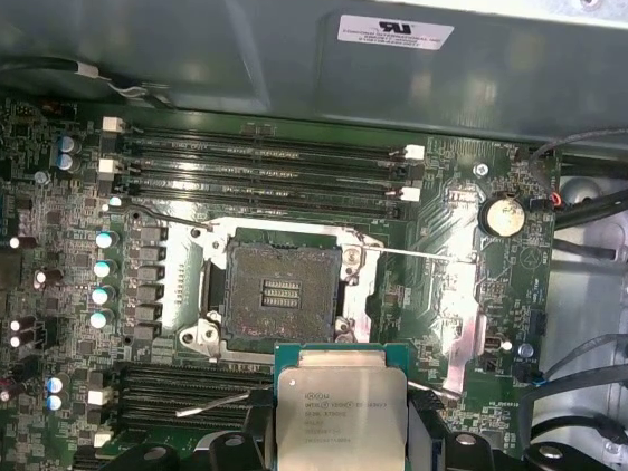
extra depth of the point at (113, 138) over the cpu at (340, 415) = 7.4cm.
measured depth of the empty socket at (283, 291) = 23.4cm.
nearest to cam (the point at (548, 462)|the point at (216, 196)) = The point at (548, 462).
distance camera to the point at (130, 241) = 23.4cm.
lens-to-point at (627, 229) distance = 25.8cm.
